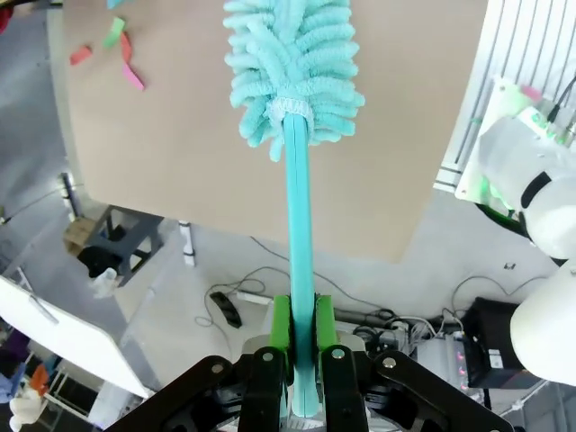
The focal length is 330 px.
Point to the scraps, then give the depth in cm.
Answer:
(125,49), 37.4 cm

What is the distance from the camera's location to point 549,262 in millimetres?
1426

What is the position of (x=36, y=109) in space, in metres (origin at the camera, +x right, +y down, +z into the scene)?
(-1.562, -0.687, 1.462)

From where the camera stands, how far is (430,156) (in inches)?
15.76

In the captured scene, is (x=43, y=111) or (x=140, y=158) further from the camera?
(x=43, y=111)

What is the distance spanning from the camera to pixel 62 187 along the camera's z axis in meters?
1.853

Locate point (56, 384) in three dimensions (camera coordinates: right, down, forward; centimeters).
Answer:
(-451.4, 310.0, 448.5)

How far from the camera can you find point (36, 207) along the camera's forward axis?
6.654 ft

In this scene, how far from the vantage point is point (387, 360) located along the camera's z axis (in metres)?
0.098

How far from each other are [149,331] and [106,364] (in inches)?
65.48

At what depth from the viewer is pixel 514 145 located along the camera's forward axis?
411mm

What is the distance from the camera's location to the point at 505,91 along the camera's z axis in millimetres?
430

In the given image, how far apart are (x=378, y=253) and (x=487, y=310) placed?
1.550 meters

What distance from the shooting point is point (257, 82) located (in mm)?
129

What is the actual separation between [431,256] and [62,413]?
6.560m

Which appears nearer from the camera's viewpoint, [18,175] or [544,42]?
[544,42]

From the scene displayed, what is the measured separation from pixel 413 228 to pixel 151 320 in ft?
8.740

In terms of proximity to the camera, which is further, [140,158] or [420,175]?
[140,158]
